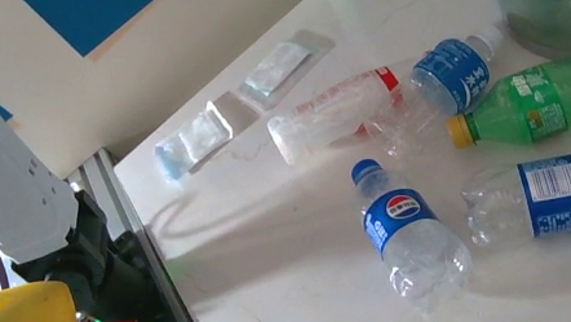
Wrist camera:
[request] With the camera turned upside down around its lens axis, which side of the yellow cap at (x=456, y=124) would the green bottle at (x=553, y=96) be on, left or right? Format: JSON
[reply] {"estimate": "left"}
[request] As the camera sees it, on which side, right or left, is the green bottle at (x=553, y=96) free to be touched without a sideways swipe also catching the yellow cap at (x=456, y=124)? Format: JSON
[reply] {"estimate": "right"}
